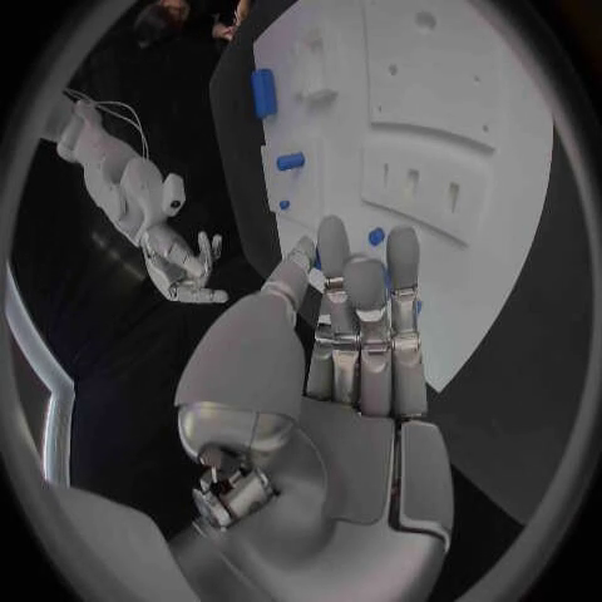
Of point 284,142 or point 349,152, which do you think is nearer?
point 349,152

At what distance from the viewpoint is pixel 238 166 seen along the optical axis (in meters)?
0.387

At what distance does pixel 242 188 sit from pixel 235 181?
2.16 inches

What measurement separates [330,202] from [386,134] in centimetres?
10.3

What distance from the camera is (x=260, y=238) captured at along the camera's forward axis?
0.480 meters

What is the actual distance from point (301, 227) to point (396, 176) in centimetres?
18.5

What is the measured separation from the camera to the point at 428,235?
132mm

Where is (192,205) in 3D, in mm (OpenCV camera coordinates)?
(-626, -437, 786)

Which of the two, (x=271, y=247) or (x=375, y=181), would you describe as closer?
(x=375, y=181)

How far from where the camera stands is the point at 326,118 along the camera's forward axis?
0.155 m

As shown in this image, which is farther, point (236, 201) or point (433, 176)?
point (236, 201)

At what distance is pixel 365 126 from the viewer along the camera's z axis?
12.9 centimetres

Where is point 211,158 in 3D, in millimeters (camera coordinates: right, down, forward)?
(-451, -560, 652)

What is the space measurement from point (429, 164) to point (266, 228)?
0.379 metres

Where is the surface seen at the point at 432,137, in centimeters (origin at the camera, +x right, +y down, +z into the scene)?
(10.5, -10.8, 9.2)

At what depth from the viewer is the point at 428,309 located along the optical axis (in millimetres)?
163

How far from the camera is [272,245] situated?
0.428m

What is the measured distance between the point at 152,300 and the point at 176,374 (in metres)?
0.643

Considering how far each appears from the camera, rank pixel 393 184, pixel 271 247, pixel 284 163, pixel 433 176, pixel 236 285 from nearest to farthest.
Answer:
pixel 433 176 → pixel 393 184 → pixel 284 163 → pixel 271 247 → pixel 236 285

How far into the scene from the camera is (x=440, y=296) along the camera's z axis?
0.145 meters

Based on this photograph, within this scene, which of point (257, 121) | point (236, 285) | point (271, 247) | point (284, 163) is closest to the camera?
point (284, 163)

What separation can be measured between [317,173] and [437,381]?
0.271 meters

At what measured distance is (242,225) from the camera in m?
0.555
